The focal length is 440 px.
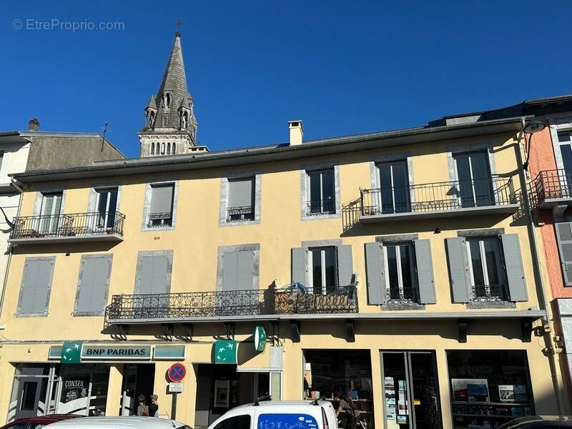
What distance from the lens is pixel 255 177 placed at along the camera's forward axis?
16000 millimetres

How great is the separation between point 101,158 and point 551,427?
21.2 meters

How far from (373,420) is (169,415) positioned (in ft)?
20.5

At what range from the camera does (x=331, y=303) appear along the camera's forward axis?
44.6ft

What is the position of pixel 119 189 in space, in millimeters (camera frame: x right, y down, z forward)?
(-6379, -947, 17031)

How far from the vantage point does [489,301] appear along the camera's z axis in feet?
41.4

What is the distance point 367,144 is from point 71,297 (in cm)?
1179

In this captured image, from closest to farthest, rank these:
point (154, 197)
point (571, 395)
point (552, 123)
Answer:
point (571, 395)
point (552, 123)
point (154, 197)

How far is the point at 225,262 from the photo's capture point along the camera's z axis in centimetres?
1527

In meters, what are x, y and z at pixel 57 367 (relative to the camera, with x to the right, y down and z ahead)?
(-8.13, 5.43, 15.80)

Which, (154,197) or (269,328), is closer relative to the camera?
(269,328)

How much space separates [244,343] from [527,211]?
946 centimetres

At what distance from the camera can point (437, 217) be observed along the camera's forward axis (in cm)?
1362

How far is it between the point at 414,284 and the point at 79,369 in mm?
12045

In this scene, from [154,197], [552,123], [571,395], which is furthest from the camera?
[154,197]

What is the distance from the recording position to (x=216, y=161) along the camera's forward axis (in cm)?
1614

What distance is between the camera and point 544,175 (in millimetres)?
13180

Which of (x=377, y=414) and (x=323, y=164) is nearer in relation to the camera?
(x=377, y=414)

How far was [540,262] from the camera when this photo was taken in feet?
40.9

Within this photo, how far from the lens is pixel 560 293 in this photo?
1224 cm

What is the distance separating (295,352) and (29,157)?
13.4 m

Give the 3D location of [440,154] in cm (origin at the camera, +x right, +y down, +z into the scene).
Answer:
(495, -192, 1427)
